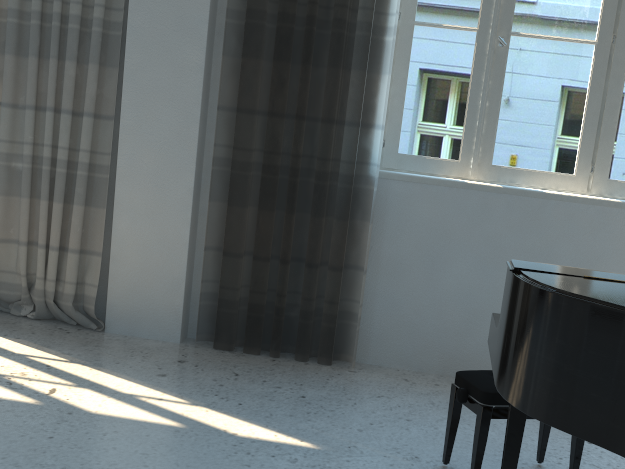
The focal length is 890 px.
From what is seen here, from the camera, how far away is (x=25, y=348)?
387 centimetres

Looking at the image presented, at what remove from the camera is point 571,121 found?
4048mm

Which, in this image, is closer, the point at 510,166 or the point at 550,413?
the point at 550,413

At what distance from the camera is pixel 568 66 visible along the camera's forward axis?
4025mm

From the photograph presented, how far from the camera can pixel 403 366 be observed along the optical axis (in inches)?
165

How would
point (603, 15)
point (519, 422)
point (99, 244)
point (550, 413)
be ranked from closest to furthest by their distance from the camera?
point (550, 413) → point (519, 422) → point (603, 15) → point (99, 244)

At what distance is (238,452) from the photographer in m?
2.94

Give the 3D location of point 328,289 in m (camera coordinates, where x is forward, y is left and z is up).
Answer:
(4.07, -0.07, -0.25)

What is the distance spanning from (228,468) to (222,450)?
0.15 meters

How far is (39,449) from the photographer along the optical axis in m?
2.79

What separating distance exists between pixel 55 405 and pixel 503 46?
247 centimetres

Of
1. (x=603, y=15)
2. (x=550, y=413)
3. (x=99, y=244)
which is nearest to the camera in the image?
(x=550, y=413)

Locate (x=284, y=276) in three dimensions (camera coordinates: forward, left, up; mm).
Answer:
(4091, 128, -195)

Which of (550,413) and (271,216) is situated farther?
(271,216)

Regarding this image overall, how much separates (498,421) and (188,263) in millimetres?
1610

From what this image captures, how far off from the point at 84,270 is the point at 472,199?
1875 mm

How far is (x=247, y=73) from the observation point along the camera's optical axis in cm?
401

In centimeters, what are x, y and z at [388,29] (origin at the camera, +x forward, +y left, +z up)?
(402, -34, 92)

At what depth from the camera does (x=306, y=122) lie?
411 centimetres

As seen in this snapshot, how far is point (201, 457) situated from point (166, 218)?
5.11ft

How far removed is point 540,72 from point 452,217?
2.52ft

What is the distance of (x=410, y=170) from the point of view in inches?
165

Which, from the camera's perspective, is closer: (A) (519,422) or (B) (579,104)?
(A) (519,422)
